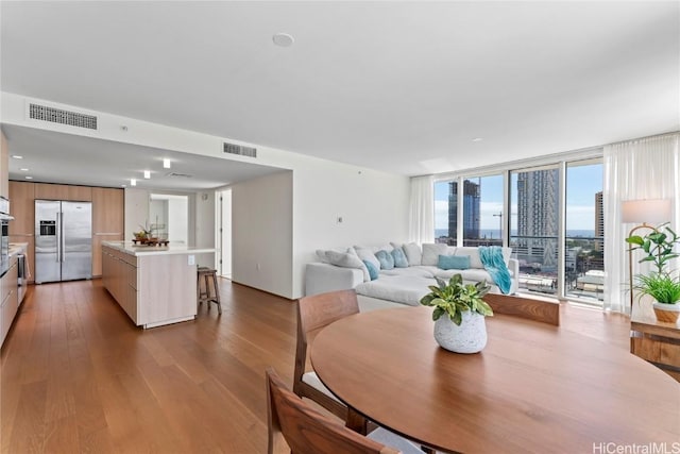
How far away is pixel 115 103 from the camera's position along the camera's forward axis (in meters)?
3.04

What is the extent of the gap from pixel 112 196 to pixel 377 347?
8.25 m

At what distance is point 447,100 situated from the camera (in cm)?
302

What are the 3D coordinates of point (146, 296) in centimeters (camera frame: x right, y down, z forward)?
(-225, 80, 363)

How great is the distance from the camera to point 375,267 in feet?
16.0

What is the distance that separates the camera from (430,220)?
7.04m

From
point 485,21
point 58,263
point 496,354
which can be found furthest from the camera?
point 58,263

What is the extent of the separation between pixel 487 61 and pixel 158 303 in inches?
163

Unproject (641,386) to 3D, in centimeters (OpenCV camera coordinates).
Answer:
(84, 45, 88)

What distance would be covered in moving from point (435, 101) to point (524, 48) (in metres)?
0.96

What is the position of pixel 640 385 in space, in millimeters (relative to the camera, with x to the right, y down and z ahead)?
(846, 446, 882)

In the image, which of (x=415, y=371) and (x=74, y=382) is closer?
(x=415, y=371)

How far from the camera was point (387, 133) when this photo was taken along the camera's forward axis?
4.08 m

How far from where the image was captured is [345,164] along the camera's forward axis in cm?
598

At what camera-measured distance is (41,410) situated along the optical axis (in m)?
2.03

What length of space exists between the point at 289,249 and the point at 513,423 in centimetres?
457

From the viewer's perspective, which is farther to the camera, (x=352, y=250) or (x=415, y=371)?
(x=352, y=250)

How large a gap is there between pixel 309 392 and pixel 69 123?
3527 millimetres

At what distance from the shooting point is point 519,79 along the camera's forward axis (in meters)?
2.58

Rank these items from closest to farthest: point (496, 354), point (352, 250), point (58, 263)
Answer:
point (496, 354), point (352, 250), point (58, 263)

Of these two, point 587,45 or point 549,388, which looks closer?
point 549,388

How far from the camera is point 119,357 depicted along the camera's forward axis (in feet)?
9.32

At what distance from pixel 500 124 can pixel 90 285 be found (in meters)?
7.69
